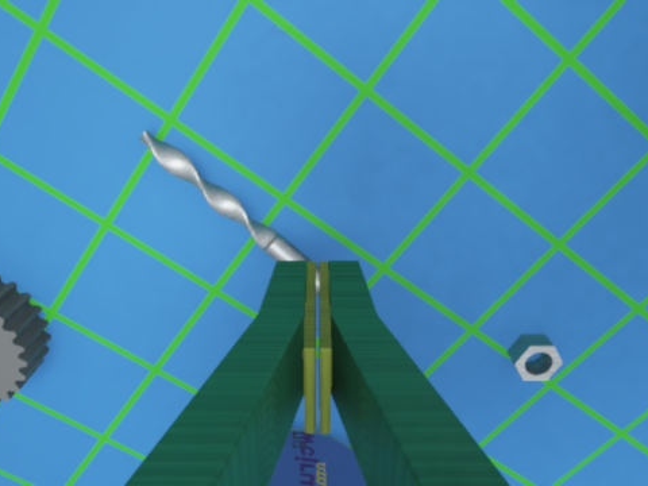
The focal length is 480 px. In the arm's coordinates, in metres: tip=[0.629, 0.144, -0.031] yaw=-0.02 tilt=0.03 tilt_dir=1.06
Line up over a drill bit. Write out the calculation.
Drill bit: at (224, 203)
Spot straight below the gripper: (315, 226)
Offset right in the picture ≈ -0.031 m
Offset up in the picture ≈ 0.010 m
Picture right, in the arm's axes = (cos(yaw), sin(yaw)) = (cos(-0.02), sin(-0.02)) = (1.000, -0.020)
Picture up, in the arm's axes = (-sin(yaw), cos(yaw)) = (0.020, 1.000)
Move = offset right · picture right + offset up · picture up = -0.031 · (1.000, -0.020) + 0.010 · (0.020, 1.000) = (-0.031, 0.011) m
Goal = tip + move = (0.629, 0.144) + (-0.031, 0.011) = (0.598, 0.155) m
Distance to move = √((-0.031)² + 0.011²) = 0.033 m
Lined up to begin with (within 0.02 m)? 0.033 ≥ 0.02, so no
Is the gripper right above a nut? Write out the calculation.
Nut: at (537, 365)
Spot straight below the gripper: (315, 226)
Offset right in the picture ≈ 0.087 m
Offset up in the picture ≈ -0.058 m
Picture right, in the arm's axes = (cos(yaw), sin(yaw)) = (cos(-0.02), sin(-0.02)) = (1.000, -0.020)
Picture up, in the arm's axes = (-sin(yaw), cos(yaw)) = (0.020, 1.000)
Move = offset right · picture right + offset up · picture up = 0.087 · (1.000, -0.020) + (-0.058) · (0.020, 1.000) = (0.086, -0.060) m
Goal = tip + move = (0.629, 0.144) + (0.086, -0.060) = (0.715, 0.084) m
Distance to move = √(0.086² + (-0.060)²) = 0.105 m
Lined up (within 0.02 m)? 0.105 ≥ 0.02, so no
